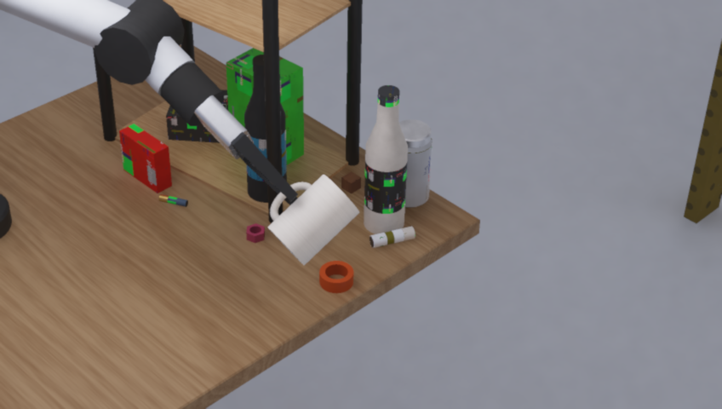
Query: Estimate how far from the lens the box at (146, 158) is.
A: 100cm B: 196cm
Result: B: 196cm
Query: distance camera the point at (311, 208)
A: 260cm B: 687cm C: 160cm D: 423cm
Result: C: 160cm
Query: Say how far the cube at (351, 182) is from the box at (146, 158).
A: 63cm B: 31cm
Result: B: 31cm
